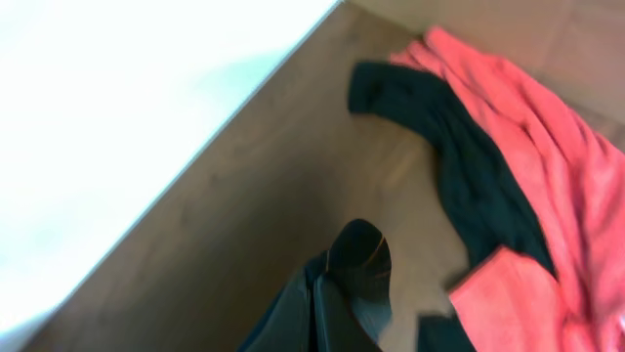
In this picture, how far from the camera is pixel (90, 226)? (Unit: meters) About 0.572 meters
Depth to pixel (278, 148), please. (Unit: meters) About 0.594 meters
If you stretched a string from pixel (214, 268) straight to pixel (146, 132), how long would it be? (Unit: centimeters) About 26.1 centimeters
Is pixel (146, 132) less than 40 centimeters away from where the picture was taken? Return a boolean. False
